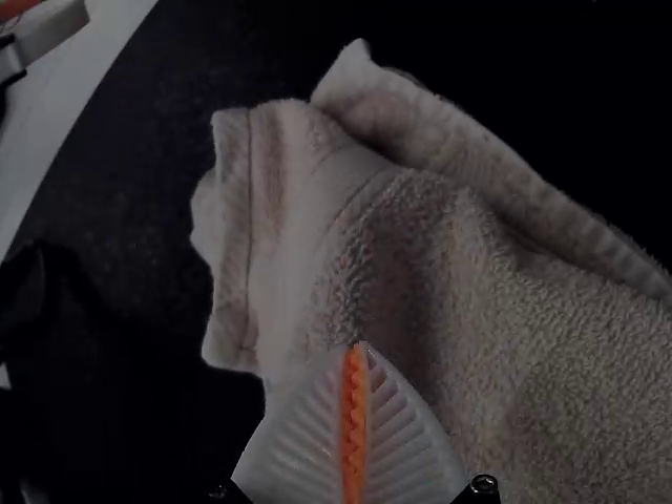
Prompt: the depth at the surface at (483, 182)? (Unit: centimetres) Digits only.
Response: 18.0

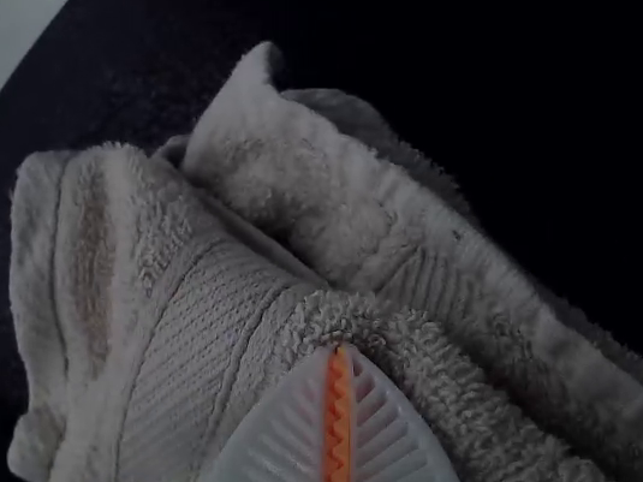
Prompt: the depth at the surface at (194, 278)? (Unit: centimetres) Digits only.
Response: 12.8

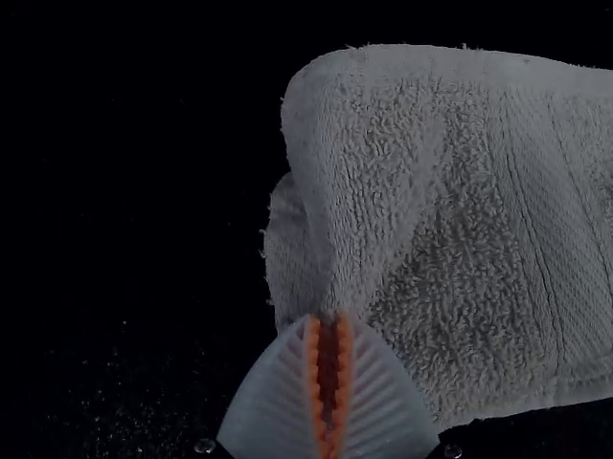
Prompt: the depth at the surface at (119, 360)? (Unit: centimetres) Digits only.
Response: 14.5

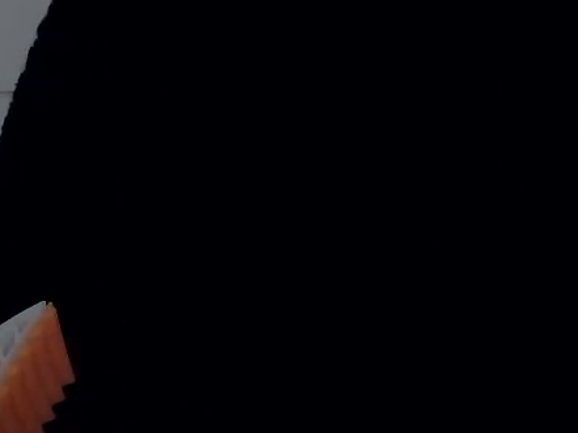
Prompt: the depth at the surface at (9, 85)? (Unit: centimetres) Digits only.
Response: 28.8

